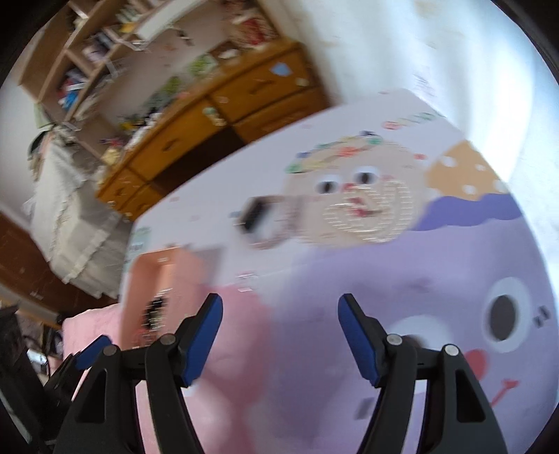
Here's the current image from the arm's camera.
[request] If you measured from the camera, would the point at 431,276 or the point at 285,166 be closer?
[reply] point at 431,276
[request] If you measured from the camera, would the point at 363,206 or the point at 142,316 be closer?
[reply] point at 363,206
[request] If you measured from the camera, would the point at 293,118 or the point at 288,143 be closer?
[reply] point at 288,143
[request] Please report the distance between the lens and the point at 230,181. Measure in centimetres. Digits only.
[reply] 32.4
[request] distance the point at 142,316 and the point at 285,166
Measure in centimetres. Digits only.
[reply] 31.8
[request] Estimate how far the point at 293,118 lies from the point at 230,181 in the physical scene. Measure in centimetres. Digits only.
[reply] 52.6
[request] Judging from the image, how far is the point at 288,143 from the point at 363,206 in centimetres? Digits only.
[reply] 16.8
